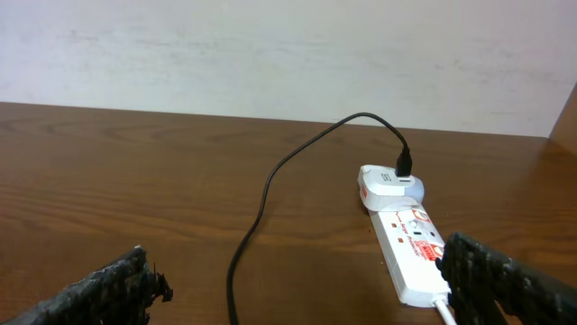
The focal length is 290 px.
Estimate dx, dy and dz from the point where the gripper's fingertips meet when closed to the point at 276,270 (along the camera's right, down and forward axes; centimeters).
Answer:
(-0.9, 7.5, 20.1)

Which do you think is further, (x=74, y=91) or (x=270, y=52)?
(x=74, y=91)

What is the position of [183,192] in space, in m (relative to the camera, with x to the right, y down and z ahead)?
(-0.138, 0.042, 0.393)

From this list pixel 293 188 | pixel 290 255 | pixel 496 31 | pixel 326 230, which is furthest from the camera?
pixel 496 31

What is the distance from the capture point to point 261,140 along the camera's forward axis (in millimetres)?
538

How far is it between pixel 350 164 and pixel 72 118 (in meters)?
0.543

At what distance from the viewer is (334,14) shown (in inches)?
20.52

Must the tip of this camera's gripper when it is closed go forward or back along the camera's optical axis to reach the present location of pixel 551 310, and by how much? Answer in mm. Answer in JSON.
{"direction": "back", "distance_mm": 41}

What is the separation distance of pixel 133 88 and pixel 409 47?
21.75 inches

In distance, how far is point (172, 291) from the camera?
26.9 centimetres

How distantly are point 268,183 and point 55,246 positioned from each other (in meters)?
0.243

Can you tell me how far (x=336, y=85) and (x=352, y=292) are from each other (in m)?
0.417

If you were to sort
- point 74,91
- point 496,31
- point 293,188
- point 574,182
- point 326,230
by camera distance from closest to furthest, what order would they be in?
1. point 326,230
2. point 293,188
3. point 574,182
4. point 496,31
5. point 74,91

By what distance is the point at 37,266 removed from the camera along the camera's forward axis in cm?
28.2

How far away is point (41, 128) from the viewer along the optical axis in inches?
20.80

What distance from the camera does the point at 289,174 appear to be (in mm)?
447

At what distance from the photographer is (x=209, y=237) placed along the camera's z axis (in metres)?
0.327

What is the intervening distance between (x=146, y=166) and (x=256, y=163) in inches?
6.56

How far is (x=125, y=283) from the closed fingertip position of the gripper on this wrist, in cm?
4.7

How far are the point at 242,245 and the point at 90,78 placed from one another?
515mm

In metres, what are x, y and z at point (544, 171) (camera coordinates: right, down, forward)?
(0.449, 0.017, 0.503)

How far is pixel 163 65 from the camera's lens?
57.5 centimetres

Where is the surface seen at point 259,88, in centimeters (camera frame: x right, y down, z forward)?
(-5.4, -14.8, 59.4)

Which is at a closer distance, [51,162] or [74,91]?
[51,162]

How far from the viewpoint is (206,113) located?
2.050 feet

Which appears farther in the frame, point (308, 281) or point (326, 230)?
point (326, 230)

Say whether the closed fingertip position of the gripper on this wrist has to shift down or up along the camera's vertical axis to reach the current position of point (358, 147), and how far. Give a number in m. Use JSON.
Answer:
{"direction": "up", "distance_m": 0.060}
